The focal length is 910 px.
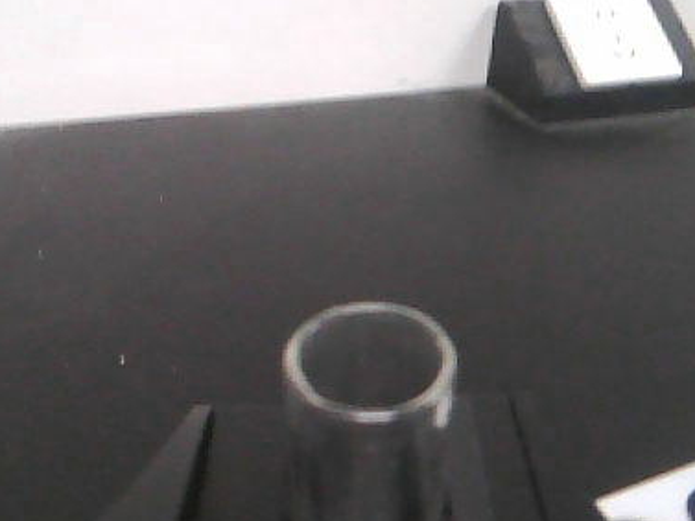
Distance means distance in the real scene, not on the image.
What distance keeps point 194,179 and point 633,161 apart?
29.3cm

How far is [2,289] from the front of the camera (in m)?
0.444

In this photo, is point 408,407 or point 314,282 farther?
point 314,282

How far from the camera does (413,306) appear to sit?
44.9 centimetres

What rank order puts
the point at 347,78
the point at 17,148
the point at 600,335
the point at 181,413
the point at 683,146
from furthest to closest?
the point at 347,78 → the point at 683,146 → the point at 17,148 → the point at 600,335 → the point at 181,413

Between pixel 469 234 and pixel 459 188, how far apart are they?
0.194 ft

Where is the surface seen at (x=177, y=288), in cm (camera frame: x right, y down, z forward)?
(-8.4, 1.4, 45.2)

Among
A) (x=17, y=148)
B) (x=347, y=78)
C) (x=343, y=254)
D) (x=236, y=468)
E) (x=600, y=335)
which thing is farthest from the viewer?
(x=347, y=78)

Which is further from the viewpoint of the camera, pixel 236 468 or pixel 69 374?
pixel 69 374

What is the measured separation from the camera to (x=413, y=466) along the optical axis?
85 mm

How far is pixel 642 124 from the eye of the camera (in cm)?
66.8

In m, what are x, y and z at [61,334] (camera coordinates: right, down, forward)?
(-0.130, 0.034, 0.416)

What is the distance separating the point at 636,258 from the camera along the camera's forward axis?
1.636 feet

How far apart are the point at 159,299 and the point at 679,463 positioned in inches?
9.65

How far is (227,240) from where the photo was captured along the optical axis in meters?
0.496

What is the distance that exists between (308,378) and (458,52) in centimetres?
64.0

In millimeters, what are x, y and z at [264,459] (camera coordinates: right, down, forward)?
(-10, 23, 107)

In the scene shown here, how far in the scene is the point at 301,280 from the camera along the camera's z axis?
464mm

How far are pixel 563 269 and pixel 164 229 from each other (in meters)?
0.218

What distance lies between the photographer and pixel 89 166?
563 mm

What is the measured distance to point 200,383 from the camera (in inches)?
15.38

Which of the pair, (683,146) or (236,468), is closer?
(236,468)

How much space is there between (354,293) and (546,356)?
10.0 centimetres
